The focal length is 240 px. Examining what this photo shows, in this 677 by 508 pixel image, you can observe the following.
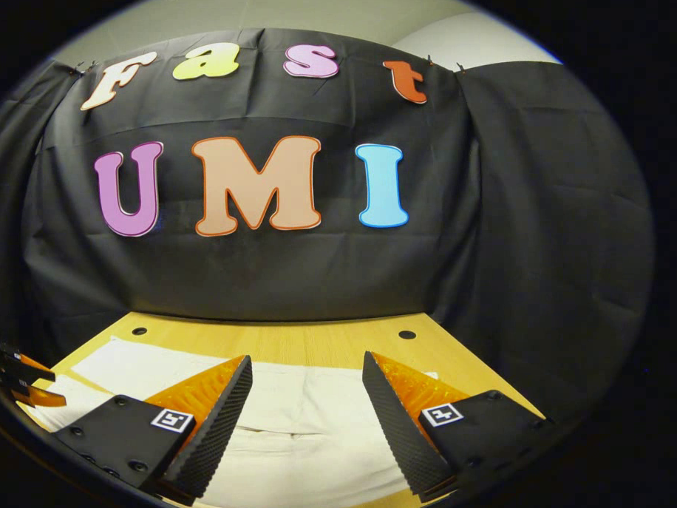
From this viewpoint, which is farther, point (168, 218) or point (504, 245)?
point (504, 245)

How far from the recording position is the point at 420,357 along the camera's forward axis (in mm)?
552

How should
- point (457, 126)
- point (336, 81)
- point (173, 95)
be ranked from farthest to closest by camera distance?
1. point (457, 126)
2. point (336, 81)
3. point (173, 95)

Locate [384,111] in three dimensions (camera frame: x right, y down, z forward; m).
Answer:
(0.176, -0.540, 0.656)

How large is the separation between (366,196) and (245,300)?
1.667 feet

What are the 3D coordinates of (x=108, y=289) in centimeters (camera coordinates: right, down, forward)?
(-78.2, 14.0, 51.6)

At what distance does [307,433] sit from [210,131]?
2.707 ft

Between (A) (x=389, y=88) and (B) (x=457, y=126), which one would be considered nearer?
(A) (x=389, y=88)

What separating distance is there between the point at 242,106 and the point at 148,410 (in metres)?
0.749

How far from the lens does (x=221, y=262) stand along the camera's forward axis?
603 mm

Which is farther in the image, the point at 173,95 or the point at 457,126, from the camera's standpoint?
the point at 457,126

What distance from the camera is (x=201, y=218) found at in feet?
1.795

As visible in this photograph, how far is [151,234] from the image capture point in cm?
50.8

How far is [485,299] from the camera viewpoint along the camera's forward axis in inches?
32.07

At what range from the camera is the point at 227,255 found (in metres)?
0.602

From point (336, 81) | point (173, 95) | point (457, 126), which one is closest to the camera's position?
point (173, 95)

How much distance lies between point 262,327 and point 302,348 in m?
0.171

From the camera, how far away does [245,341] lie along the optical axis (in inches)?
23.11

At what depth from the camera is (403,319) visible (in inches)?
30.85

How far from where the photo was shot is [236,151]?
533 millimetres

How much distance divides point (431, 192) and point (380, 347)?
58.9 centimetres

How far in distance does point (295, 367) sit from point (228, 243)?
0.406 metres

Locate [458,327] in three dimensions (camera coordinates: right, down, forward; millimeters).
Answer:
(538, 357, 902)
